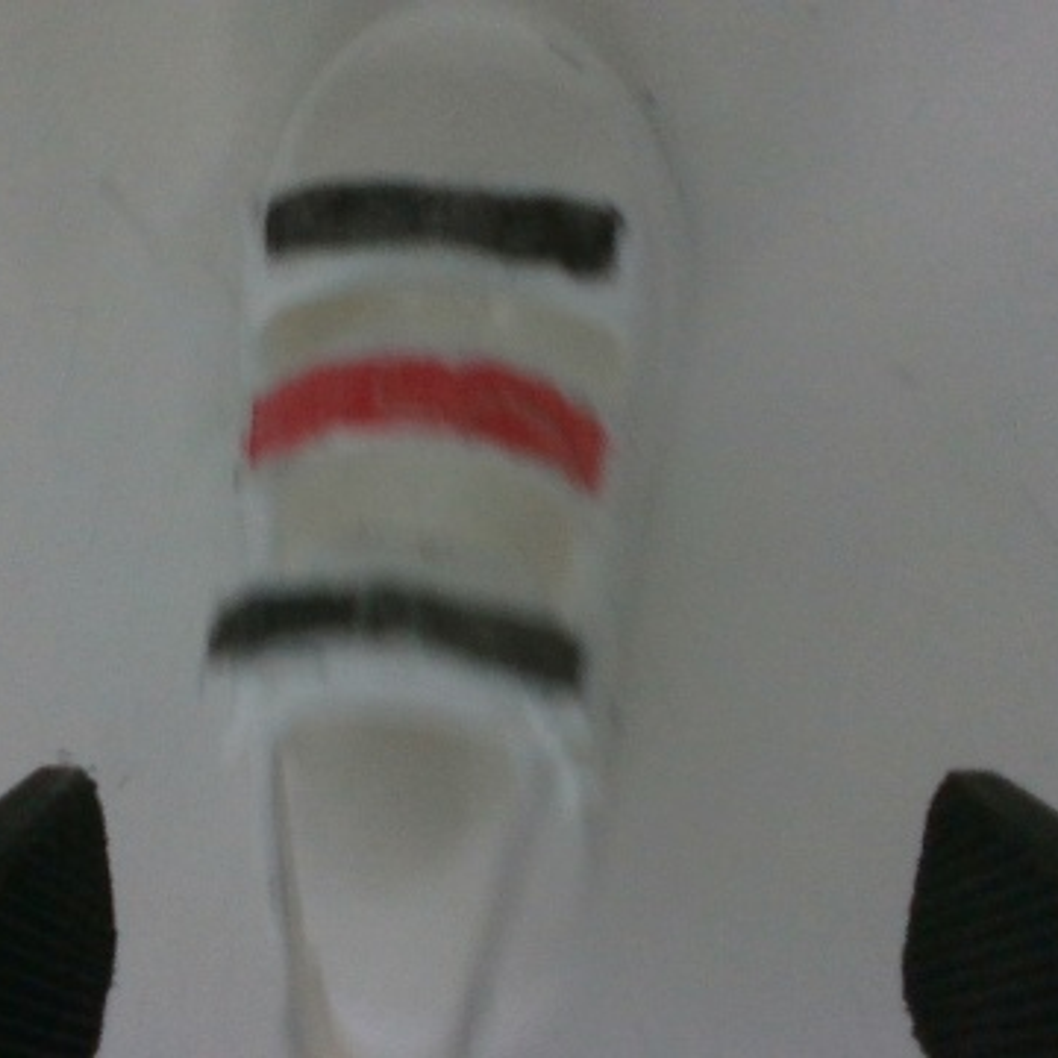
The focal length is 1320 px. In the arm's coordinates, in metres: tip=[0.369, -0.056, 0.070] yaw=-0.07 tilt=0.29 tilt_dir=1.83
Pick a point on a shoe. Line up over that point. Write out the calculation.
Shoe: pixel (433, 501)
Spot straight below the gripper: (516, 757)
Gap right in the picture ≈ -0.010 m
Gap up in the picture ≈ 0.032 m
Picture right, in the arm's axes = (cos(yaw), sin(yaw)) = (cos(-0.07), sin(-0.07)) = (0.998, -0.070)
Picture up, in the arm's axes = (-sin(yaw), cos(yaw)) = (0.070, 0.998)
Move = gap right · picture right + gap up · picture up = -0.010 · (0.998, -0.070) + 0.032 · (0.070, 0.998) = (-0.008, 0.033) m
Target = tip + move = (0.369, -0.056) + (-0.008, 0.033) = (0.361, -0.023) m
Length of the move = √((-0.008)² + 0.033²) = 0.034 m
Already lined up (within 0.02 m)? 0.034 ≥ 0.02, so no
